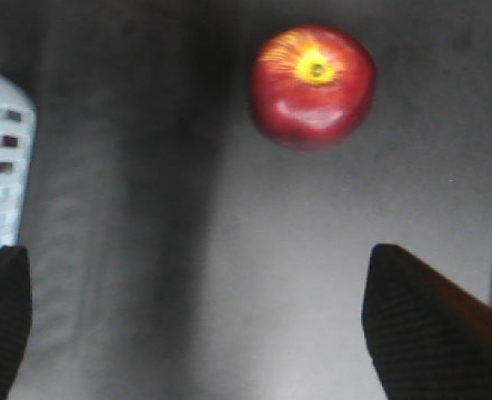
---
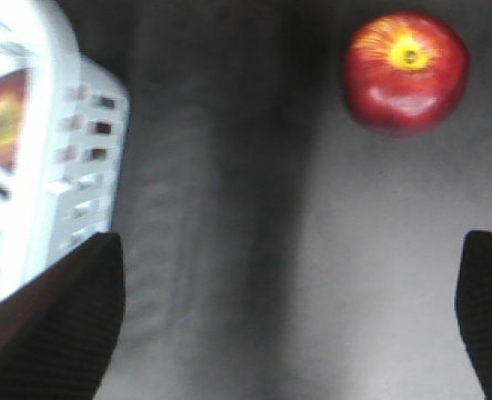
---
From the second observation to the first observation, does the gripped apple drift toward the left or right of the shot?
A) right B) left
B) left
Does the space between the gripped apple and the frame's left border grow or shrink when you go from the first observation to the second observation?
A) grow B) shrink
A) grow
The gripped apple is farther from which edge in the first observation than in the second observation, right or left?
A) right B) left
A) right
